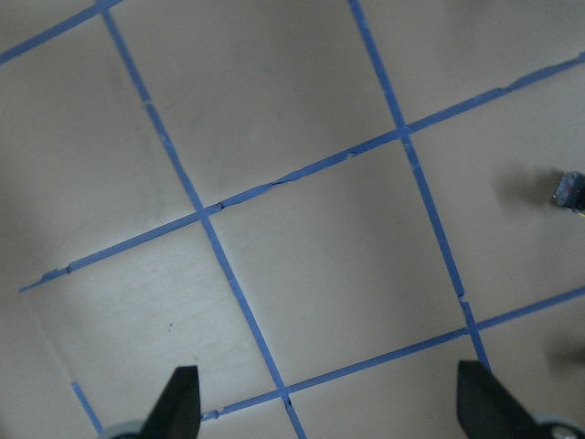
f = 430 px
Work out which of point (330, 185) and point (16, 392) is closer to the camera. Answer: Point (330, 185)
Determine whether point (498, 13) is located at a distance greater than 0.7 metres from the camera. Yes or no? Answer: No
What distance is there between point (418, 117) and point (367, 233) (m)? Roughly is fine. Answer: 0.13 metres
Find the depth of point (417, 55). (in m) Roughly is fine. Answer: 0.43 metres
